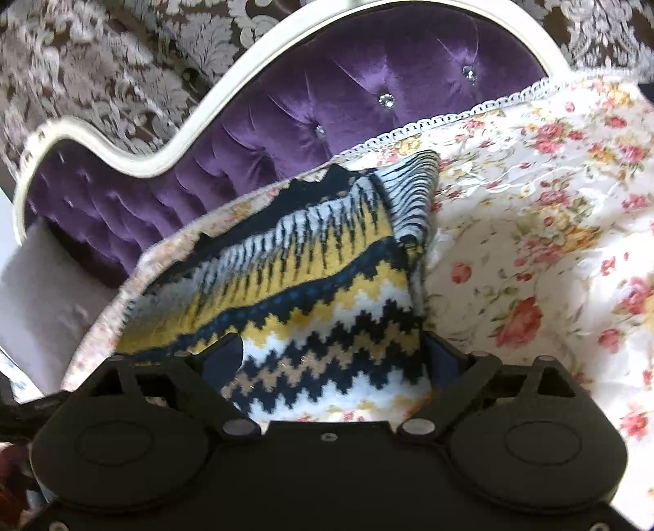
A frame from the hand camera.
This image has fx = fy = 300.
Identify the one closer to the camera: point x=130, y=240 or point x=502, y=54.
point x=502, y=54

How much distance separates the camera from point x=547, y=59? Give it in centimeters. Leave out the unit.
20.9

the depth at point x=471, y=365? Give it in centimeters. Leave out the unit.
8.5

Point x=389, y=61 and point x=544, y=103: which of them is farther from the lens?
point x=389, y=61

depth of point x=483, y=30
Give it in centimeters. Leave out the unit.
20.9

